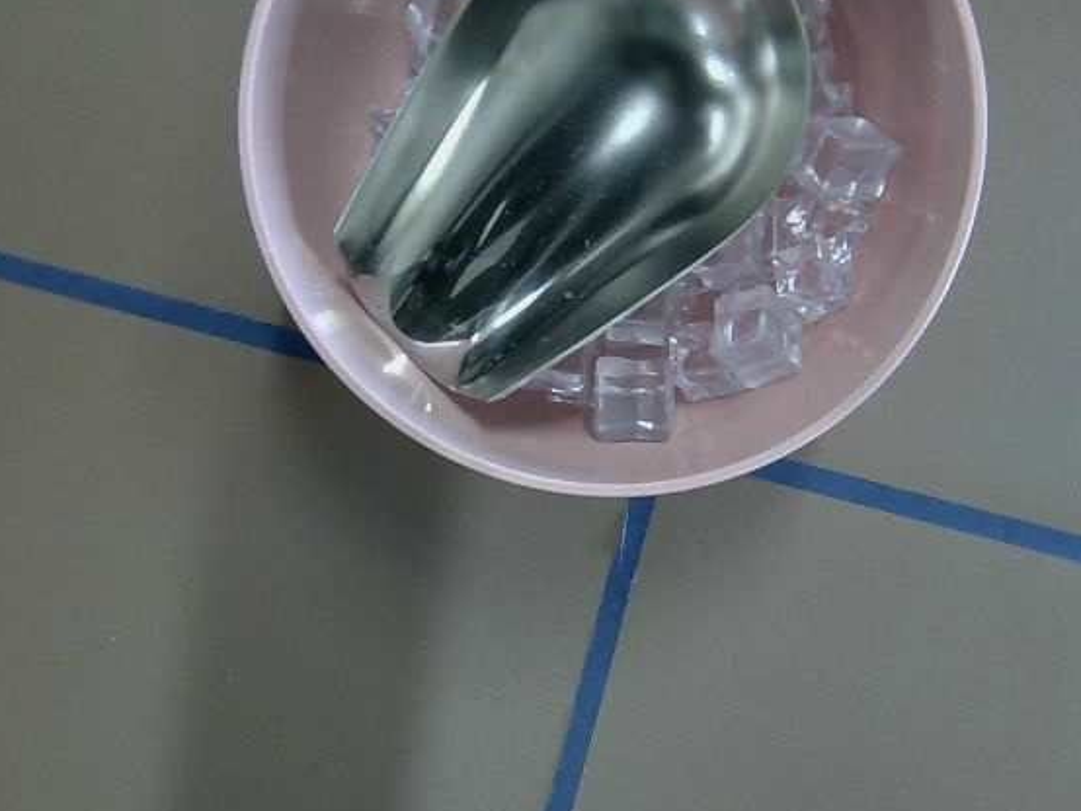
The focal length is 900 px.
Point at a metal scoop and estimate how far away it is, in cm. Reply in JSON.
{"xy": [601, 121], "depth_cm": 26.1}
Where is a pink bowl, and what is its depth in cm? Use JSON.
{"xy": [324, 57], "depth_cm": 27.5}
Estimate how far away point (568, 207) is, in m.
0.265
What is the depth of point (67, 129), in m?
0.335
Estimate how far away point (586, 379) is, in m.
0.292
